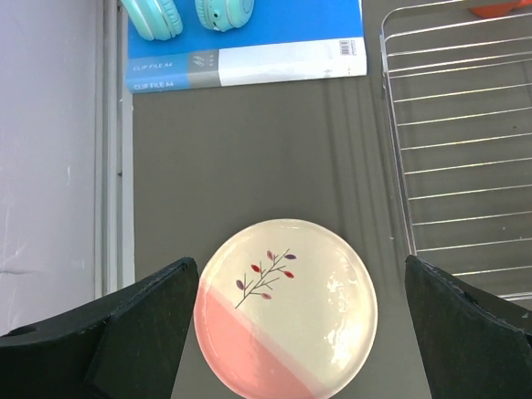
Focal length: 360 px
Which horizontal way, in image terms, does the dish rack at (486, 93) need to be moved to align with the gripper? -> left
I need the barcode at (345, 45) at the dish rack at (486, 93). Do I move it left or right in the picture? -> right
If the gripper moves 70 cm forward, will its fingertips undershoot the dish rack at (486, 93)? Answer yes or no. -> no
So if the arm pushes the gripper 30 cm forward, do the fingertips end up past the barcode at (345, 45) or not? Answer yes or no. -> no
